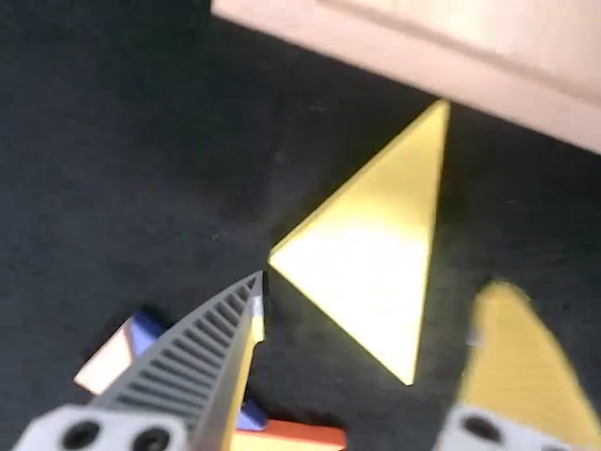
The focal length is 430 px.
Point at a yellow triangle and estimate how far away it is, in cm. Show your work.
Pixel: (377, 250)
Edges: (298, 225), (431, 243)
Span in pixels = √((431 − 298)² + (243 − 225)²) = 134 px
Physical span ≈ 4.0 cm
Depth = focal length × physical span / span in pixels = 430 × 4.0 / 134 = 12.8 cm
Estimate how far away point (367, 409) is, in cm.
16.2
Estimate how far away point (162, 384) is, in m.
0.08
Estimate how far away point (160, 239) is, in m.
0.14
